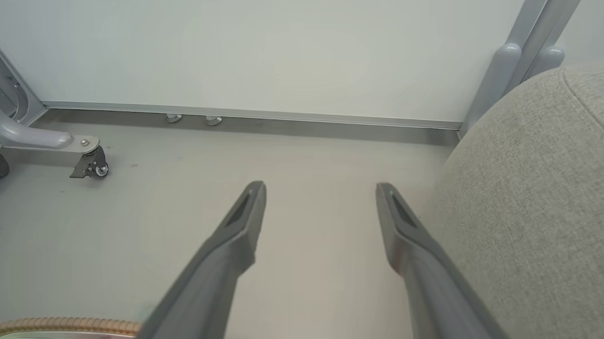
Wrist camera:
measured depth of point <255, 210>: 10.1 cm
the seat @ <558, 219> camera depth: 14.3 cm
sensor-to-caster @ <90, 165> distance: 50.8 cm
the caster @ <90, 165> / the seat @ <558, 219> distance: 63.9 cm
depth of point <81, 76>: 53.7 cm
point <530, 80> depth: 21.4 cm
